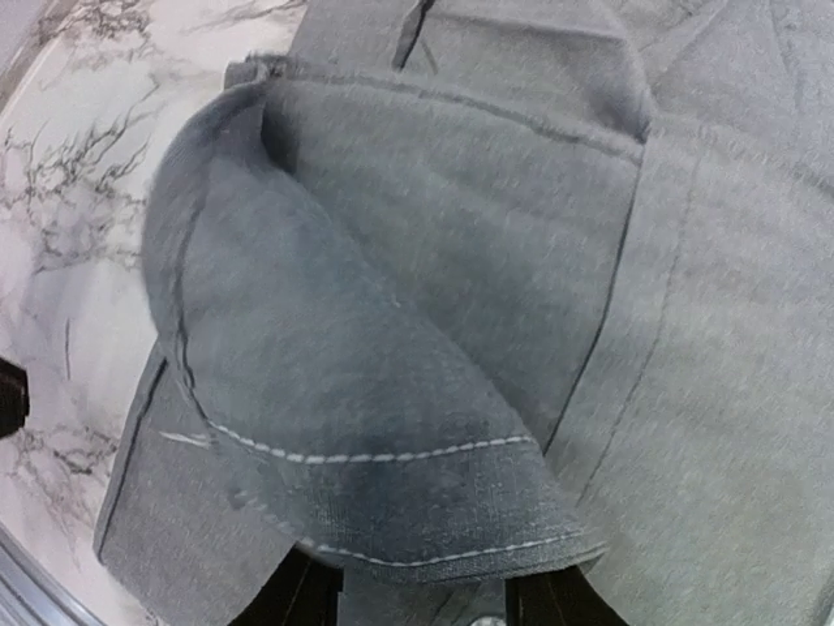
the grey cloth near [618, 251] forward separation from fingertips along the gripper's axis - 4.9 cm.
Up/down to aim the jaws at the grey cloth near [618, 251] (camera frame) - Up.
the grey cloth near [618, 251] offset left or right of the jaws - 5.8 cm right.
